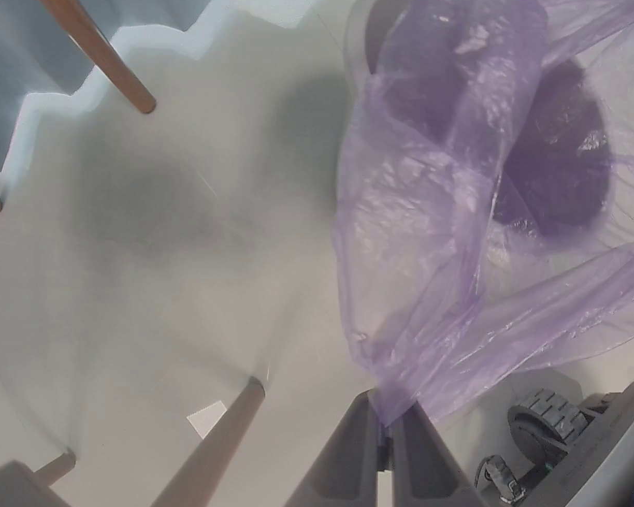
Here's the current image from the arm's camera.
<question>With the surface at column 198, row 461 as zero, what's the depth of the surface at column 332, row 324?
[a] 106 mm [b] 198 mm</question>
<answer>b</answer>
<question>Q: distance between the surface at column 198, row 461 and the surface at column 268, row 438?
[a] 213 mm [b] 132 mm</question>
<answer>a</answer>
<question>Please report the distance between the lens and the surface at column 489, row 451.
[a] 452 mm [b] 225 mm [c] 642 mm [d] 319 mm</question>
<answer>d</answer>
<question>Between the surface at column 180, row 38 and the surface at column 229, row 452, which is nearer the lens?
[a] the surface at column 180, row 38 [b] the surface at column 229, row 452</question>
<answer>b</answer>
